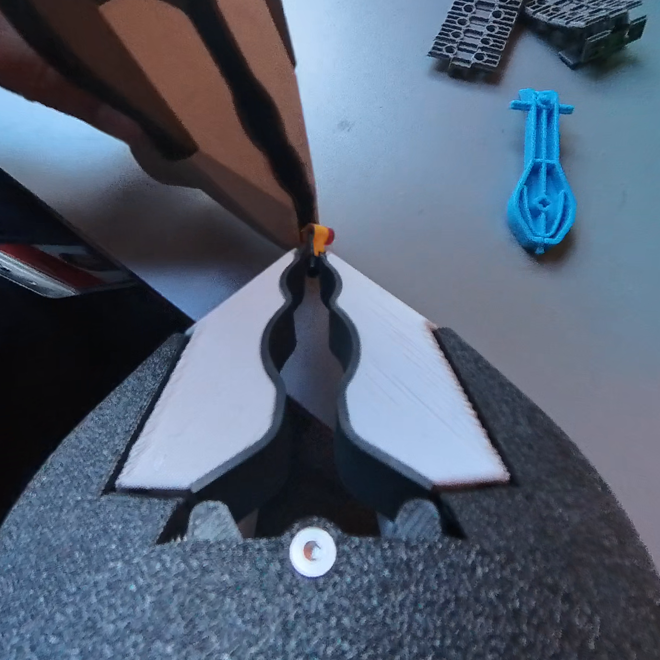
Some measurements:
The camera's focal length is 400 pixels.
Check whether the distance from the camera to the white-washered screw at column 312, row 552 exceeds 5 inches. No.
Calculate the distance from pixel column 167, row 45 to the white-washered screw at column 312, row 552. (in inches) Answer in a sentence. A string stretched from pixel column 167, row 45 to the white-washered screw at column 312, row 552 would measure 5 inches.
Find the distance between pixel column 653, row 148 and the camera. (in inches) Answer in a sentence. The image puts pixel column 653, row 148 at a depth of 8 inches.
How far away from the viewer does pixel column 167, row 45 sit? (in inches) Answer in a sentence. From the viewpoint of this photo, pixel column 167, row 45 is 4 inches away.
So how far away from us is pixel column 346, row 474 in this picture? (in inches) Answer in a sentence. The depth of pixel column 346, row 474 is 3 inches.
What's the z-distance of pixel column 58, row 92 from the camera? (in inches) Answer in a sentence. Pixel column 58, row 92 appears at a camera distance of 5 inches.
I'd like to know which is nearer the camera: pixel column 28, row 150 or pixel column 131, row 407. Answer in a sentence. Comparing pixel column 28, row 150 with pixel column 131, row 407, the nearer to the camera is pixel column 131, row 407.
